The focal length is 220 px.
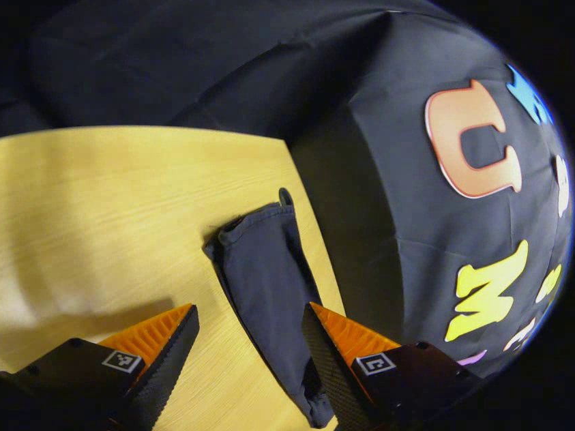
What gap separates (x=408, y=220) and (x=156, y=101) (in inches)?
26.03

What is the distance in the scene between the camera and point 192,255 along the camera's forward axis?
19.0 centimetres

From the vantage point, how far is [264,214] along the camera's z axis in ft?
0.94

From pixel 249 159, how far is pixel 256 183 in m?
0.05

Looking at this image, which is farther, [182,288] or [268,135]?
[268,135]

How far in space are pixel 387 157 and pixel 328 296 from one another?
0.39 meters

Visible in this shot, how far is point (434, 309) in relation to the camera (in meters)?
0.46

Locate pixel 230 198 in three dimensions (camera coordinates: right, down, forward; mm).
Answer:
(-72, -25, 269)

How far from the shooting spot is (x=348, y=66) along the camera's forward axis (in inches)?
14.61

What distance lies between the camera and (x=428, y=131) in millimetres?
371

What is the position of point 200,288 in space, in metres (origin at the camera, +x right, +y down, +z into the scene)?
(-0.082, 0.080, 0.185)

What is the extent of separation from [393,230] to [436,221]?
4.39 inches

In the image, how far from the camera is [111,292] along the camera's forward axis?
10.8 centimetres

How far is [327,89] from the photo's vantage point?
41.8 centimetres

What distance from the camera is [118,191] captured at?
0.445ft

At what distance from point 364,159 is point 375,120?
105 millimetres

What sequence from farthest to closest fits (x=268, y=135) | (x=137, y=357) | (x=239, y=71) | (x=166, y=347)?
(x=268, y=135), (x=239, y=71), (x=166, y=347), (x=137, y=357)

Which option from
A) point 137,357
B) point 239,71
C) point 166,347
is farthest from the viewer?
point 239,71

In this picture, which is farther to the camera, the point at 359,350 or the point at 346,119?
the point at 346,119

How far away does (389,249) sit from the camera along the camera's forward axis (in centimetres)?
47.4

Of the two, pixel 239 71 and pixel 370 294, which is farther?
pixel 370 294

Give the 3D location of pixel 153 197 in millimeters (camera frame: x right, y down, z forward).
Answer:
(-118, -20, 168)

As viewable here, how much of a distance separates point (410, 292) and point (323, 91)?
1.979 ft
